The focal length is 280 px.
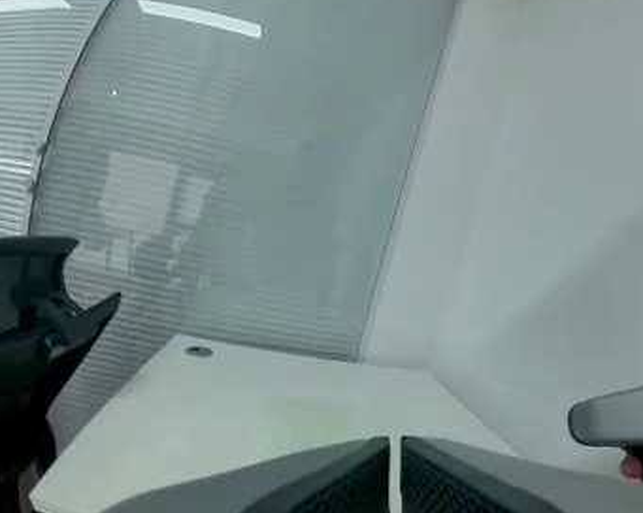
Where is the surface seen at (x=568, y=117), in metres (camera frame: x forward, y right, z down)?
(0.587, 0.657, -0.432)

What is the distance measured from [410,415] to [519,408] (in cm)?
29.7

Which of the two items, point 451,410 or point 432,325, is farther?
point 432,325

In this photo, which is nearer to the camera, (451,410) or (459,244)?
(451,410)

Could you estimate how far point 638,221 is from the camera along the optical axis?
0.360m

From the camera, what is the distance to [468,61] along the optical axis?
0.888 meters

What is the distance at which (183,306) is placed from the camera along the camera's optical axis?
0.811 m

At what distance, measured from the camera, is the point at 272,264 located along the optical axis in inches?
33.41

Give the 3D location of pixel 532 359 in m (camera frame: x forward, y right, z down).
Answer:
(0.540, 0.510, 0.246)

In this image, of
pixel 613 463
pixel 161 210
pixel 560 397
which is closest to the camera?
pixel 613 463

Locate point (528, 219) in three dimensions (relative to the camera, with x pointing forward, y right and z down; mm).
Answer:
(665, 568, -124)

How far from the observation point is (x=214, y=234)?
81.2cm

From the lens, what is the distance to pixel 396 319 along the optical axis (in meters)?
0.918

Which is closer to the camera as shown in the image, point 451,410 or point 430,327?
point 451,410

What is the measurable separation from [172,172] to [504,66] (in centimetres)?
122.5

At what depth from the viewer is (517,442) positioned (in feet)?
1.628

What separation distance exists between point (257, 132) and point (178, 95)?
250 mm

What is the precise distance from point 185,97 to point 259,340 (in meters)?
0.720

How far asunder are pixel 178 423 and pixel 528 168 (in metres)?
1.052

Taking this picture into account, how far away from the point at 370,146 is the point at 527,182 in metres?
0.490

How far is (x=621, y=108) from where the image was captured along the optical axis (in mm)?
427

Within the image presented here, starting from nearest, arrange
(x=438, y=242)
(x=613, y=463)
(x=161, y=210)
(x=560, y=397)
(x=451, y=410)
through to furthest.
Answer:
1. (x=613, y=463)
2. (x=560, y=397)
3. (x=451, y=410)
4. (x=161, y=210)
5. (x=438, y=242)

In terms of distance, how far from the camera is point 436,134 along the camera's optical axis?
893 millimetres
